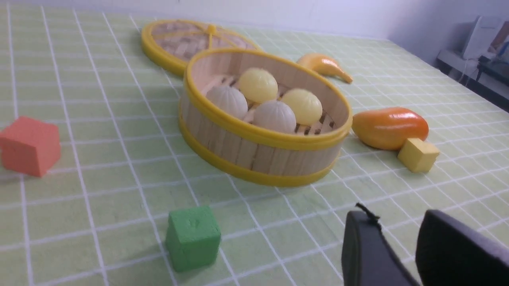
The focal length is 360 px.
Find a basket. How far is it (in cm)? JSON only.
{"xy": [255, 151], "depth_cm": 37.8}
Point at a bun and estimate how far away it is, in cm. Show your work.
Pixel: (274, 115)
Edges: (254, 110), (295, 120)
Apparent size = sqrt((295 - 254)^2 + (120 - 110)^2) = 42 px
True size: about 5.0 cm
Depth = focal length * true size / apparent size = 360 * 5.0 / 42 = 42.9 cm
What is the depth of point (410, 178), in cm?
49.2
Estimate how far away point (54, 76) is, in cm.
45.6
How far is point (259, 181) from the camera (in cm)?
39.8
